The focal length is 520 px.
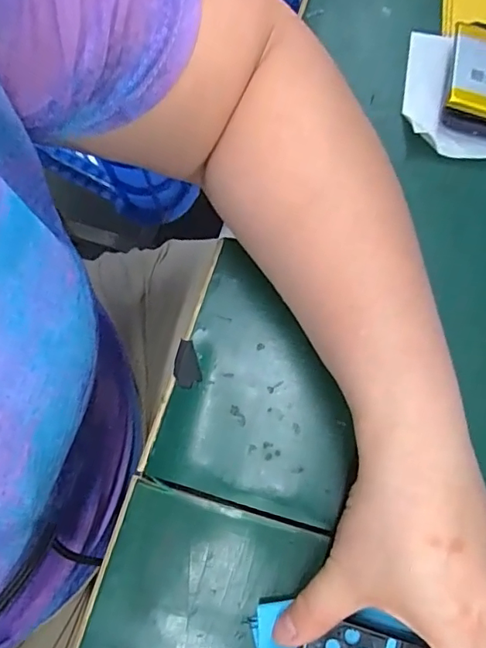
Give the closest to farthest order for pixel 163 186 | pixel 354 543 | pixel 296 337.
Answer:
pixel 354 543
pixel 296 337
pixel 163 186

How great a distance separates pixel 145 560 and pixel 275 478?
0.084 meters

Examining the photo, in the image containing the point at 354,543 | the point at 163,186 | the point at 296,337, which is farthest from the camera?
the point at 163,186

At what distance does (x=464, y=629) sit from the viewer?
195mm

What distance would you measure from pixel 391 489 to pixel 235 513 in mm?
106

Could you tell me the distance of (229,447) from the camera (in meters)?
0.288

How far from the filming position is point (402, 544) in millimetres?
204

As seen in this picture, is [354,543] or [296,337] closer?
[354,543]

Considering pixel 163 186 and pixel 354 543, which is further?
pixel 163 186

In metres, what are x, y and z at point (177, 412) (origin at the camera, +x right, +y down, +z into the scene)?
(-0.036, 0.053, 0.296)

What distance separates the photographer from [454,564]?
197mm

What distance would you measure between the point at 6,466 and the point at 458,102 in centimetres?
32.7

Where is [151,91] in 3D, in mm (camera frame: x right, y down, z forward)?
(-37, -94, 232)

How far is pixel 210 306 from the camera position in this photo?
0.318m

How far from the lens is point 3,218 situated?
0.215m

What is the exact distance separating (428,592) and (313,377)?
0.443ft

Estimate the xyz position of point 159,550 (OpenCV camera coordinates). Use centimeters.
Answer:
(-4.5, 12.6, 27.5)

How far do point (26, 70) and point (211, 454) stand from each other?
0.194 m

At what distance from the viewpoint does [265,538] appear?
277 mm

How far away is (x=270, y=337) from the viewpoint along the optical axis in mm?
312

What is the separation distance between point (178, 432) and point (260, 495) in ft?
0.191

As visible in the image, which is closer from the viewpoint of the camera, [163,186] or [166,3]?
[166,3]

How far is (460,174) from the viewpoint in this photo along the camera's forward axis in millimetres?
344
